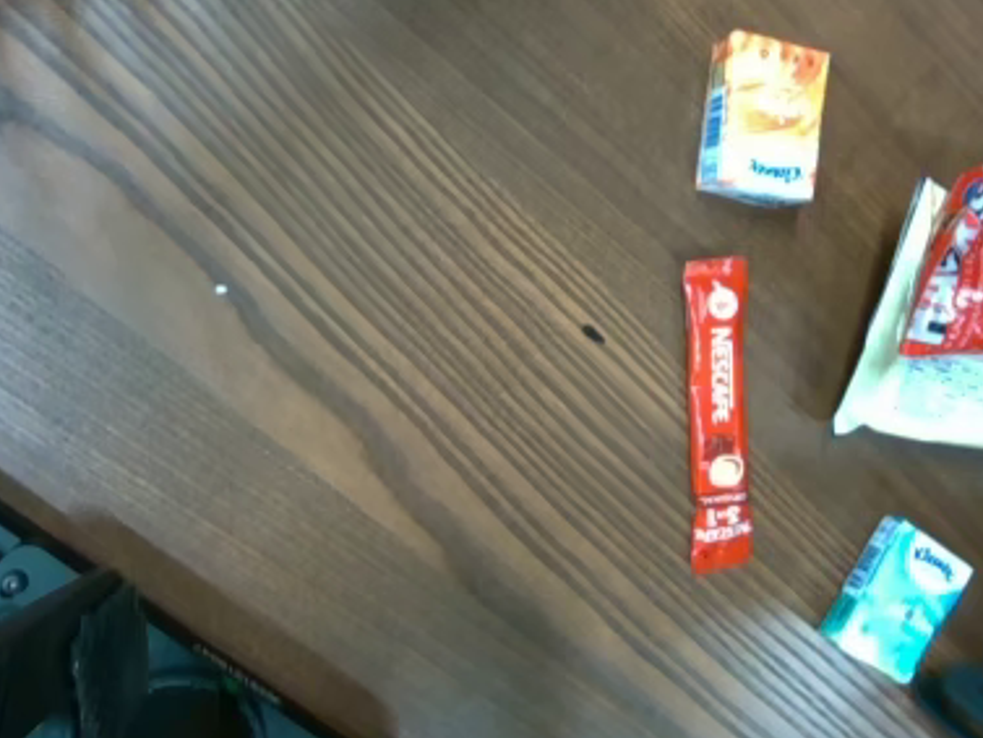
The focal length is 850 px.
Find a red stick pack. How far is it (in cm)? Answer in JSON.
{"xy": [713, 277], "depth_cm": 41.3}
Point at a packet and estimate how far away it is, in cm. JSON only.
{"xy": [765, 95], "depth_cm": 39.7}
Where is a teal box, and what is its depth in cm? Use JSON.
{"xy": [911, 577], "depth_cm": 44.3}
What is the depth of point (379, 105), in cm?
37.3
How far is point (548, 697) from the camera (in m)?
0.409
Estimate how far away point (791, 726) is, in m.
0.449
